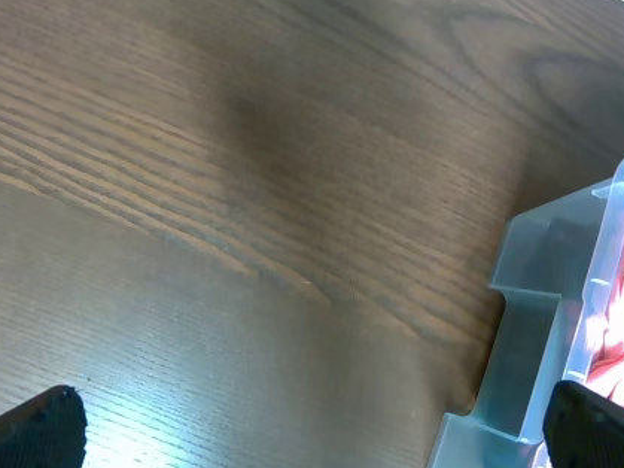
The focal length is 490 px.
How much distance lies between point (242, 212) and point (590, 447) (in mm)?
299

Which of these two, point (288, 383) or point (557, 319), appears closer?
point (557, 319)

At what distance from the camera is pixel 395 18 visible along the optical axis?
397 millimetres

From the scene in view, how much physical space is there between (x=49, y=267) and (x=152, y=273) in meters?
0.068

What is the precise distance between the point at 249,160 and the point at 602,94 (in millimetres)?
320

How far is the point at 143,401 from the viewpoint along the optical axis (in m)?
0.330

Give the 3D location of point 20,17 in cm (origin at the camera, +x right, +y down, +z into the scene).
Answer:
(-20.7, -15.3, 33.6)

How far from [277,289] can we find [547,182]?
0.808ft

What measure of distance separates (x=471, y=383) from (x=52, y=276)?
320 millimetres

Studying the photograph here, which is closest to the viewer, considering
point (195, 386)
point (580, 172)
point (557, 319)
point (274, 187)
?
point (557, 319)

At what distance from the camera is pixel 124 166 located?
13.44 inches

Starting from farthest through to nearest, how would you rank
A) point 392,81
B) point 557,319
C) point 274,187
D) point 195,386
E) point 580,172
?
point 580,172
point 392,81
point 274,187
point 195,386
point 557,319

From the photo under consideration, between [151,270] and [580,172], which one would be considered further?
[580,172]

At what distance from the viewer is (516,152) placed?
40.8cm

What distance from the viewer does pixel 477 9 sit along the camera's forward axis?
16.28 inches

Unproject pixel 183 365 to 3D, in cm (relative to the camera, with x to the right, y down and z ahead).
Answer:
(-9.1, 9.3, 33.8)

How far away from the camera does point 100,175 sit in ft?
1.107

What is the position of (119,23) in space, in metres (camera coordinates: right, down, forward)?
(-0.141, -0.154, 0.350)

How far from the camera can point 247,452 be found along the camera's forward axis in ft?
1.121

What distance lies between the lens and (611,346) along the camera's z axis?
261mm

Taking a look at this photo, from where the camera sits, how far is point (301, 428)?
1.151 feet

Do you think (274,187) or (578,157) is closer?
(274,187)

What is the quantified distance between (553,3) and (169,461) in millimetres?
488
